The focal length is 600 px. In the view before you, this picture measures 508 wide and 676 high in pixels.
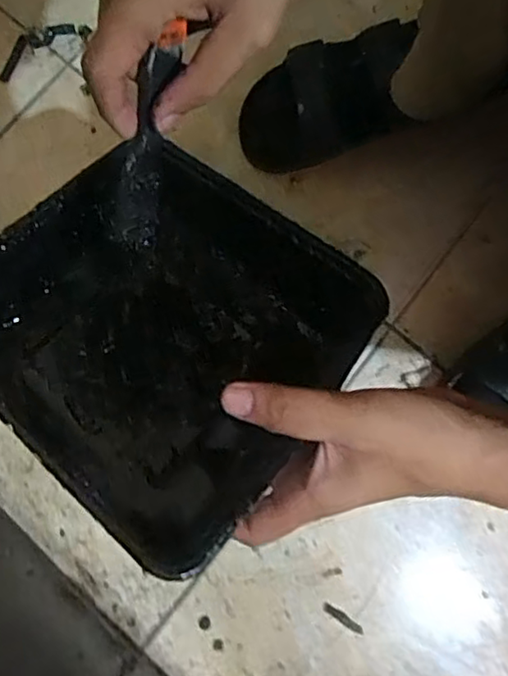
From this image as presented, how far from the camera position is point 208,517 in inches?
13.78

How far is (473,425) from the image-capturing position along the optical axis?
328mm

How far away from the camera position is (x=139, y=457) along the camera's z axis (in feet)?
1.20

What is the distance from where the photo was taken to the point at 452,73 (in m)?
0.42

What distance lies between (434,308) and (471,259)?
0.06 metres

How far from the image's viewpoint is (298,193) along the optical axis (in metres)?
0.57

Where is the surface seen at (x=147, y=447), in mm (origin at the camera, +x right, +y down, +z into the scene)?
(-65, 60, 369)

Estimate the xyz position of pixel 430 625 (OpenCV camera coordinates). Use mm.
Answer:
(135, 221, 598)

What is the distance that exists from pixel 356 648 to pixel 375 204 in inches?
14.81

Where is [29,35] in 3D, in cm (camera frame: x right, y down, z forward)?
(-21.8, -30.1, 51.5)

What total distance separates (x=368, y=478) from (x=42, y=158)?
0.41 metres

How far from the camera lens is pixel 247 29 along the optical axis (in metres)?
0.24

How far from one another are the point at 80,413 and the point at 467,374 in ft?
1.12

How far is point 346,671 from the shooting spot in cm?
58.5

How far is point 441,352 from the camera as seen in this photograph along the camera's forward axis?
23.56 inches

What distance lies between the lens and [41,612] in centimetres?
53.4

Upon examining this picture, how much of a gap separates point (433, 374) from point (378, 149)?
210 mm

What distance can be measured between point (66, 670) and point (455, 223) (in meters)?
0.51
